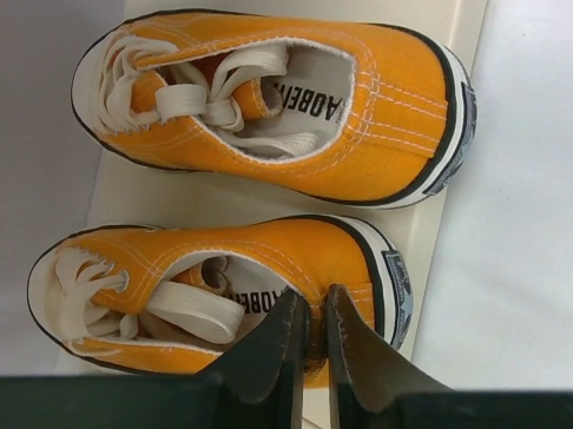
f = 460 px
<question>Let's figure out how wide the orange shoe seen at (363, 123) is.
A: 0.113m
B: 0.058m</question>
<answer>B</answer>
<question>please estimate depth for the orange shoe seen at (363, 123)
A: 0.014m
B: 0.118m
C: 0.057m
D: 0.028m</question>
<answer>B</answer>
